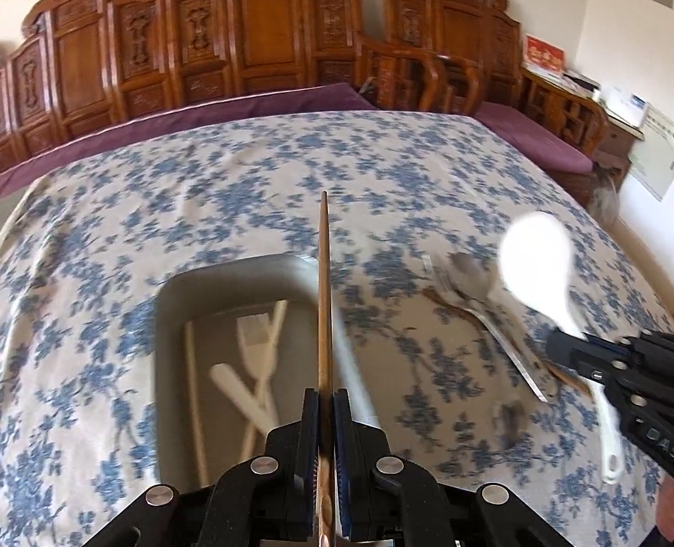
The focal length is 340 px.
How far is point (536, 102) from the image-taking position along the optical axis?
1.22 m

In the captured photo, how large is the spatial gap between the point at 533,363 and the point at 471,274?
0.11 m

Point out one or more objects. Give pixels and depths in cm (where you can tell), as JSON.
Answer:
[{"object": "table", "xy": [78, 249], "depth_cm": 33.0}, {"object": "grey box", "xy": [172, 326], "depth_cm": 23.0}, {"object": "brown wooden chopstick", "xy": [323, 293]}]

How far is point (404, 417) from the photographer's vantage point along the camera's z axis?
22.3 cm

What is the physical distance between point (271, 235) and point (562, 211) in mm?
455

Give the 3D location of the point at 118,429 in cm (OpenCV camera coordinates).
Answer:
(-16.4, 11.2, 19.4)

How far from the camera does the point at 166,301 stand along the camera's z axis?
0.22 meters

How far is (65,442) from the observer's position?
17.8cm

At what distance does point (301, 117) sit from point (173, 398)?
0.57 meters

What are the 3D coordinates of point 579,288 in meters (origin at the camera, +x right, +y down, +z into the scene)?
(0.296, 0.009, 0.336)

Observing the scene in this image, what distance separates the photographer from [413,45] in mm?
1138

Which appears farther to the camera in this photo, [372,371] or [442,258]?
[442,258]

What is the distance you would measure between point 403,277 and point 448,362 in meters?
0.10

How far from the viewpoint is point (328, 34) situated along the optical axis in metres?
1.05

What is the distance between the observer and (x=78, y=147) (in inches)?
33.68

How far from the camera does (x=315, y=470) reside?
77 mm

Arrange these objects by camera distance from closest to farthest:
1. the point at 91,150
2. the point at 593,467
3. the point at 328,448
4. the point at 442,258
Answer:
the point at 328,448, the point at 593,467, the point at 442,258, the point at 91,150

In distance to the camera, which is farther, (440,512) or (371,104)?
(371,104)
